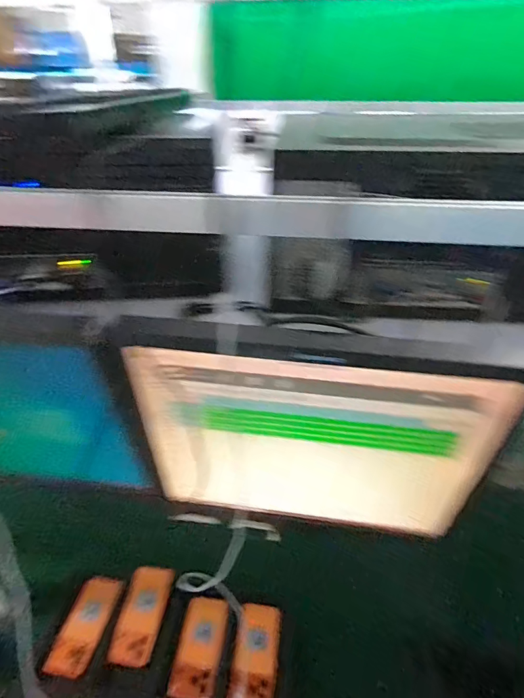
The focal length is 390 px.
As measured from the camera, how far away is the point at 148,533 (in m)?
0.92

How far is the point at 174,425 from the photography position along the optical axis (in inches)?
15.86

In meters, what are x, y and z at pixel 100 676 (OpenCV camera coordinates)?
(-0.293, 0.595, 0.711)

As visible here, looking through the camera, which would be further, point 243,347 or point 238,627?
point 238,627

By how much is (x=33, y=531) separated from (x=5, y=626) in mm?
178

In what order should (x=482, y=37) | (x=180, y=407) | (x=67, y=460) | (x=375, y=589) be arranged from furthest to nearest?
(x=482, y=37) → (x=67, y=460) → (x=375, y=589) → (x=180, y=407)

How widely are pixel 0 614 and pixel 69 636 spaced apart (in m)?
0.17

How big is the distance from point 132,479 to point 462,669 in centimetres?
69.5

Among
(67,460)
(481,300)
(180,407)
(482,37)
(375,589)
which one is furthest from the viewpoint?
(482,37)

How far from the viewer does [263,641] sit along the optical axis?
2.450 feet

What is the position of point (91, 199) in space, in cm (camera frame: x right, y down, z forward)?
(-12.4, -10.9, 28.4)

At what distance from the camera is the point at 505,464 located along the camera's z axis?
0.63 meters

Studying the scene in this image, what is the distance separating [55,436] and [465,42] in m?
1.38

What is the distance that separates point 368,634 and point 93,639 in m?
0.52

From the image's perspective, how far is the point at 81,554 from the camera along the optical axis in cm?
86.3

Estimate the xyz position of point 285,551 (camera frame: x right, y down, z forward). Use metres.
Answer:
(0.049, 0.430, 0.832)

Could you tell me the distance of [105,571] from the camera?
2.871ft

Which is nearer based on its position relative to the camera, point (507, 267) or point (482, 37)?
point (507, 267)

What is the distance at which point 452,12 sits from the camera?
999 millimetres

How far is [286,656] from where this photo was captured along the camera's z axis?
732mm

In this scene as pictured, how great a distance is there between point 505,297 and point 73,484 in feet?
2.81

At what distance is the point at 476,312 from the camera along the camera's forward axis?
17.61 inches
